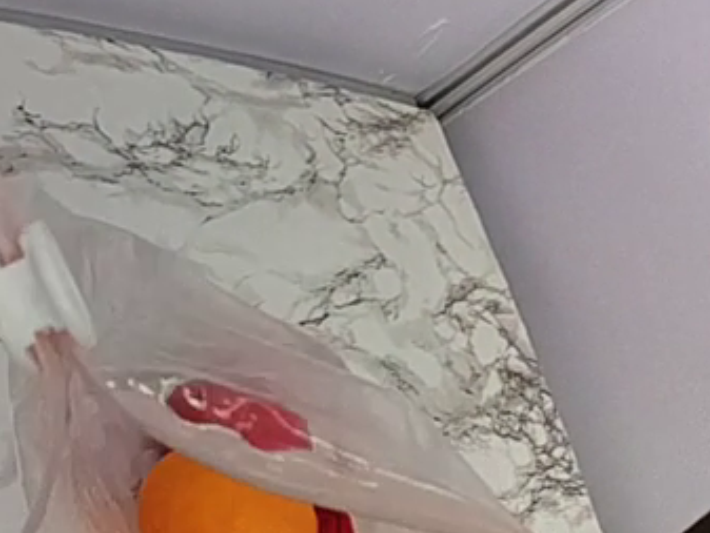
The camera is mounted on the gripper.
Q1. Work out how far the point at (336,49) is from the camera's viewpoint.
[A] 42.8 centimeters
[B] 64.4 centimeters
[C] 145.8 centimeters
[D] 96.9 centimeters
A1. [B]

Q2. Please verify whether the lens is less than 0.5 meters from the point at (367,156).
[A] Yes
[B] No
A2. [B]

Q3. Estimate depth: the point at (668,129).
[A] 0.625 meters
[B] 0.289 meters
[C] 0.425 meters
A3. [A]

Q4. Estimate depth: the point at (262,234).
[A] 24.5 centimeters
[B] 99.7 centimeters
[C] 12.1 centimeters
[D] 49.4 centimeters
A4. [D]

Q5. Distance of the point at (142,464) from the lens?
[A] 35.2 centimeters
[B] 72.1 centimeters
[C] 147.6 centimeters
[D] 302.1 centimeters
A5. [A]

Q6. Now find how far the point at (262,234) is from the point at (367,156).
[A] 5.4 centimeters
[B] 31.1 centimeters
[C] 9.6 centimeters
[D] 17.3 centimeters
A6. [D]

